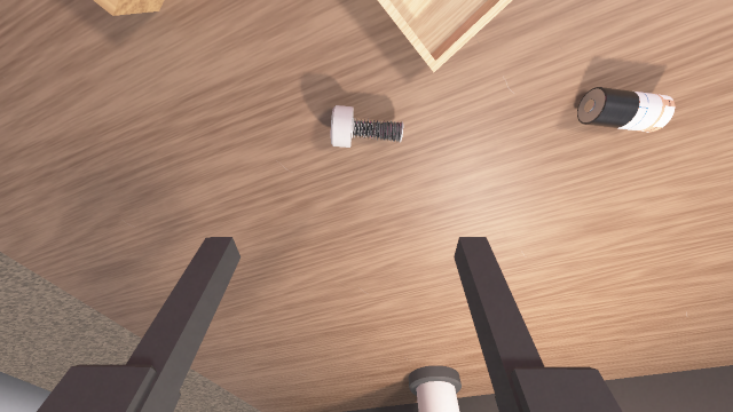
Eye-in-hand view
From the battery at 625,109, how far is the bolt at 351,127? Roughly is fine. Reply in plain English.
The real-world distance between the battery at 625,109 and the bolt at 351,127 is approximately 0.19 m.

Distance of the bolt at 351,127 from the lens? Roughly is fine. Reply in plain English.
From the viewpoint of this photo, the bolt at 351,127 is 0.21 m away.

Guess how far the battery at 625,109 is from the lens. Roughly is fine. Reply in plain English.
The z-distance from the camera to the battery at 625,109 is 0.20 m.

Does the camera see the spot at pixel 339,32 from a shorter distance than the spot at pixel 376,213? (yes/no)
yes

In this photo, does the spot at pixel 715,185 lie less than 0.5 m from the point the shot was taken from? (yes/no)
yes

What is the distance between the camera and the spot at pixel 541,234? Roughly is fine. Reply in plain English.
The estimated depth of the spot at pixel 541,234 from the camera is 0.30 m.

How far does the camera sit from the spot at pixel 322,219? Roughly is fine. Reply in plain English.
The distance between the camera and the spot at pixel 322,219 comes out to 0.30 m.

